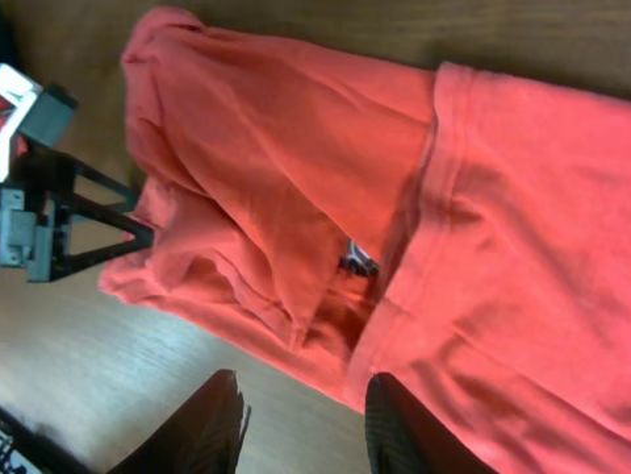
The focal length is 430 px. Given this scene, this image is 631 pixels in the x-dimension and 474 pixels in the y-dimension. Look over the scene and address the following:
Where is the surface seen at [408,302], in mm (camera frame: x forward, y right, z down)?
(277, 59, 42)

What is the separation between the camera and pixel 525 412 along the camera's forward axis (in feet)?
0.82

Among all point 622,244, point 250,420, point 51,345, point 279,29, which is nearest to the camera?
point 622,244

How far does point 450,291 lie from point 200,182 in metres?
0.20

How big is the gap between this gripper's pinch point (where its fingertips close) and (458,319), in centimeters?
19.4

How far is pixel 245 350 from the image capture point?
0.36 metres

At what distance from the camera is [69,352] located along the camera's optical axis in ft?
1.63

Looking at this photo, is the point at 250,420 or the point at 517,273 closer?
the point at 517,273

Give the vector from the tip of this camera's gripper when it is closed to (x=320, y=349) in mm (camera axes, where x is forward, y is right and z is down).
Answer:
(213, 6, 46)

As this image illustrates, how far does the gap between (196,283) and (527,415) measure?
0.26 meters

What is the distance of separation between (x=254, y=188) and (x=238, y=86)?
0.08 m

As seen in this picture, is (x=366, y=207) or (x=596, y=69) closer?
(x=596, y=69)

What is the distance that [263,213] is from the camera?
309mm

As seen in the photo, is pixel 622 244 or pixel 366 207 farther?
pixel 366 207

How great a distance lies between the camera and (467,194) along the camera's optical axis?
26.2 centimetres

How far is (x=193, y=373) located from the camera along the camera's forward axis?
15.58 inches

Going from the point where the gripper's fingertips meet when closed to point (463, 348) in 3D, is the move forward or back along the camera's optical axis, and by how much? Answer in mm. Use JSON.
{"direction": "forward", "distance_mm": 171}

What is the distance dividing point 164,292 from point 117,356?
129 mm

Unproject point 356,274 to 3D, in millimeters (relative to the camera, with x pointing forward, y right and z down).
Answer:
(299, 29, 26)

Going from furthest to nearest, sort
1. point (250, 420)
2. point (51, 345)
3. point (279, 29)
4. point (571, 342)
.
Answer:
point (51, 345)
point (250, 420)
point (279, 29)
point (571, 342)

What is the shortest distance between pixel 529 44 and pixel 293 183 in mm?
165

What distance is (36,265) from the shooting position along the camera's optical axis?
0.28 m

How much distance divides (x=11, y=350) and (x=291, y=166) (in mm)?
519

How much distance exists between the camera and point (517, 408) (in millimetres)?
252

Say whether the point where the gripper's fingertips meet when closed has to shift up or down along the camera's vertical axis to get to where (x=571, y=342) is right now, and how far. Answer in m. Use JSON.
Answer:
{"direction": "down", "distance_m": 0.025}

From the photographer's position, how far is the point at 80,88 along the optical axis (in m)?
0.45

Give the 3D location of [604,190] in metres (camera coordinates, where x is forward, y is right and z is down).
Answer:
(0.226, 0.150, -0.024)
